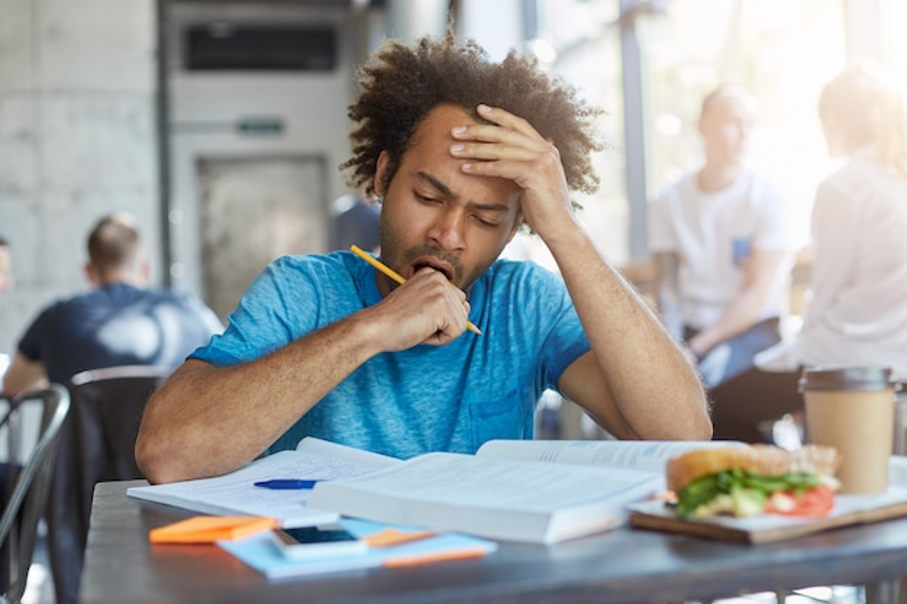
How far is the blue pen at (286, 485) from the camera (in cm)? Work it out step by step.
Edge pixels: (253, 484), (316, 484)
Real size parallel to the image plane ≈ 5.4 cm
Size in pixels = 316 − 253 = 63 px
Focal length ≈ 1210 px
Distance = focal length × real size ÷ size in pixels = 1210 × 5.4 ÷ 63 = 103.7 cm
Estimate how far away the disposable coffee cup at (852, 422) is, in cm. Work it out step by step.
Edge pixels: (847, 367), (847, 493)
Real size parallel to the image plane ≈ 9.4 cm
Size in pixels = 493 − 367 = 126 px
Distance = focal length × real size ÷ size in pixels = 1210 × 9.4 ÷ 126 = 90.3 cm
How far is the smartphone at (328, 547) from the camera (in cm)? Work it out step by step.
Edge pixels: (278, 544), (364, 553)
Real size parallel to the image plane ≈ 5.6 cm
Size in pixels = √((364 − 278)² + (553 − 544)²) = 86 px
Distance = focal length × real size ÷ size in pixels = 1210 × 5.6 ÷ 86 = 78.8 cm
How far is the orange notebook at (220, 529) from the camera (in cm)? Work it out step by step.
Edge pixels: (149, 532), (274, 528)
Real size parallel to the image plane ≈ 8.5 cm
Size in pixels = √((274 − 149)² + (532 − 528)²) = 125 px
Distance = focal length × real size ÷ size in pixels = 1210 × 8.5 ÷ 125 = 82.3 cm
